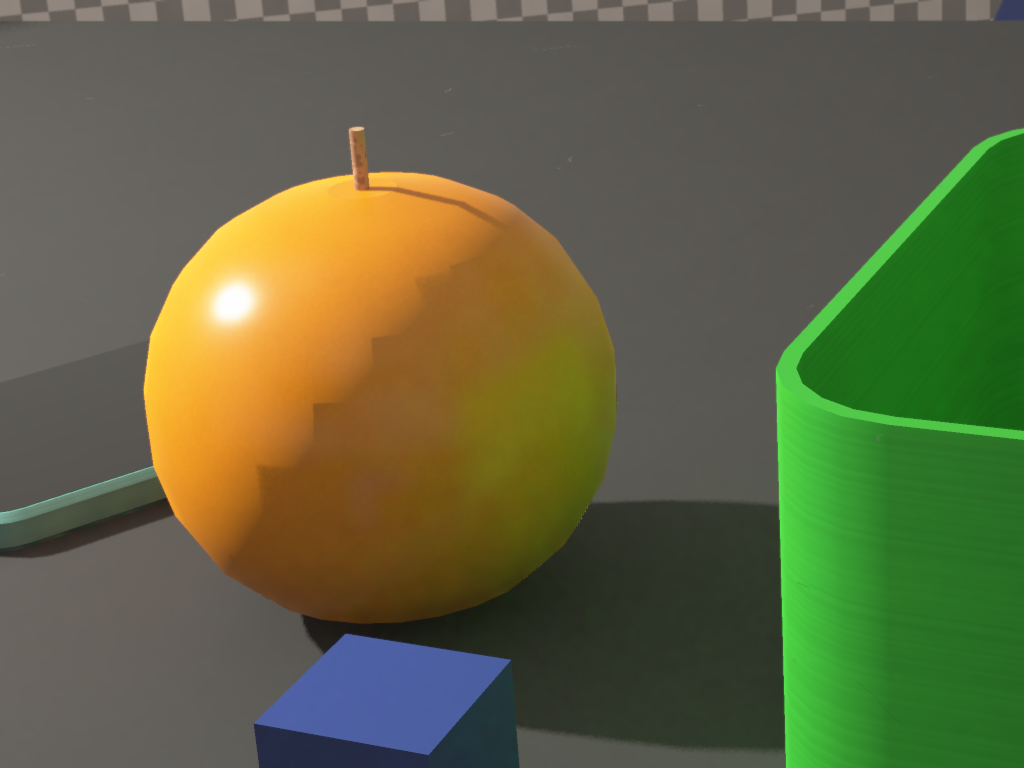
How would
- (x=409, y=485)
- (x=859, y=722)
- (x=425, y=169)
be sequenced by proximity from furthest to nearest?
(x=425, y=169) > (x=409, y=485) > (x=859, y=722)

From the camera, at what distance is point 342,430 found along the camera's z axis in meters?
0.339

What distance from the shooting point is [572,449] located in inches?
14.02

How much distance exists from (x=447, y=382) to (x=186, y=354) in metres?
0.044

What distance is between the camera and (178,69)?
2.578ft

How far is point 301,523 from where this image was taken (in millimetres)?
345

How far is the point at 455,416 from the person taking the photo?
0.341 m

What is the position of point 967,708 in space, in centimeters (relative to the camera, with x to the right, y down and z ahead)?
(5.9, 4.2, 28.2)

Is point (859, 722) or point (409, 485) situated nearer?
point (859, 722)

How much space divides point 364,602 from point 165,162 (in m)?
0.341

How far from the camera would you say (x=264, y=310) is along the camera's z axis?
0.345 metres

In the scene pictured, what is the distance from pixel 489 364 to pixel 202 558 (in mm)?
93

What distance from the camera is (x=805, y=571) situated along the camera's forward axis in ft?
0.953

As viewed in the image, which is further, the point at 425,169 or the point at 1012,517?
the point at 425,169

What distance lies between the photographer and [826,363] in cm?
30.7

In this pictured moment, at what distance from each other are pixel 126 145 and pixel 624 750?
0.404 m

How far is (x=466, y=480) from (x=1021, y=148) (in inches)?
4.79

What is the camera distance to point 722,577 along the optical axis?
38.8 centimetres

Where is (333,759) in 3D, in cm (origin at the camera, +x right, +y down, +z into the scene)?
(-2.4, 5.1, 29.6)

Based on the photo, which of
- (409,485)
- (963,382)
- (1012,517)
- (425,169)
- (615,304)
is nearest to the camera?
(1012,517)

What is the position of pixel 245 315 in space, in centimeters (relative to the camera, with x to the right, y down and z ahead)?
(-4.2, -1.1, 34.6)

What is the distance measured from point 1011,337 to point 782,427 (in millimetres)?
125
